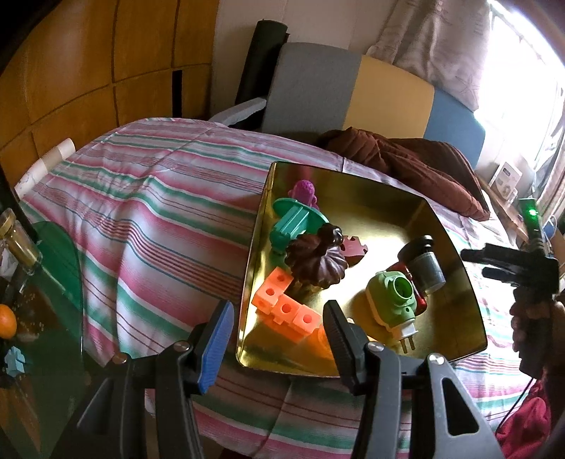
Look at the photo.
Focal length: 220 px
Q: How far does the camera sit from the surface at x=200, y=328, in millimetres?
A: Somewhere near 88 mm.
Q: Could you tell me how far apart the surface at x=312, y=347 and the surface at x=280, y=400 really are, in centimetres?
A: Roughly 6.0 cm in a straight line.
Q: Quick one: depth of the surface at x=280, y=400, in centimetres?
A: Depth: 15.0 cm.
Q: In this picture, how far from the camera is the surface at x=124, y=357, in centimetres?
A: Maybe 6.2 cm.
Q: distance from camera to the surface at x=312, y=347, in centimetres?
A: It's roughly 18.9 cm from the lens.
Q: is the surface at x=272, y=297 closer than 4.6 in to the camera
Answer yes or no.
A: No.
